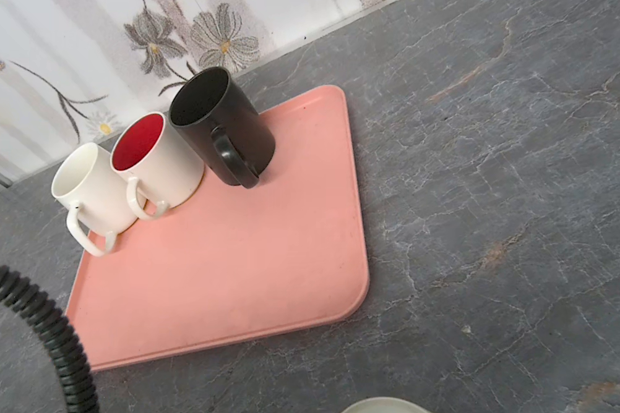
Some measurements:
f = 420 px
Query: Would turning the camera left reduce the error in centring the black mug?
Result: yes
Query: Which side of the photo is the black mug not on, right or left?
Result: right
